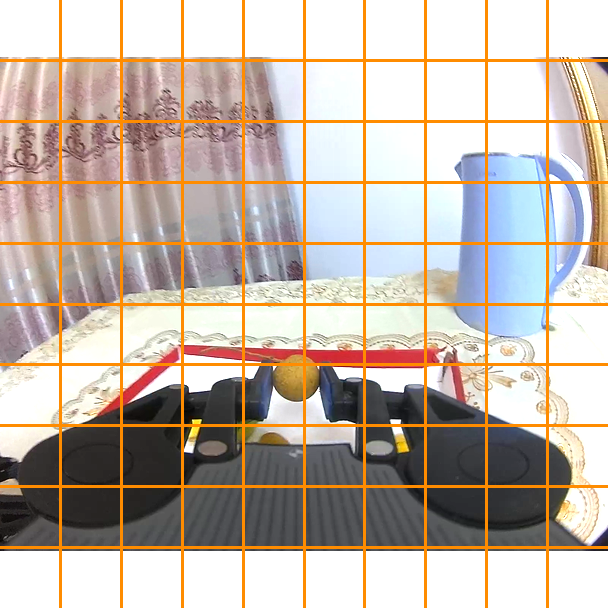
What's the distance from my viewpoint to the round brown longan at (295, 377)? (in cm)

Approx. 12.0 centimeters

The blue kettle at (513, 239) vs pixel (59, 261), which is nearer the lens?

The blue kettle at (513, 239)

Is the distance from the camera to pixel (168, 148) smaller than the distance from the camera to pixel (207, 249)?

Yep

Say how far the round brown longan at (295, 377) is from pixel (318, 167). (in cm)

Approx. 121.7 centimeters

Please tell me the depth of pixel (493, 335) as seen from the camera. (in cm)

Approx. 29.6 centimeters

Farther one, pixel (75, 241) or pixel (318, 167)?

Pixel (318, 167)

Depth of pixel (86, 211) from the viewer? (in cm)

Approx. 77.9 centimeters

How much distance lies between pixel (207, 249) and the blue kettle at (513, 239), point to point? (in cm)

Approx. 103.9 centimeters

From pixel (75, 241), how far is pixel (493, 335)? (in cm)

Approx. 109.7 centimeters

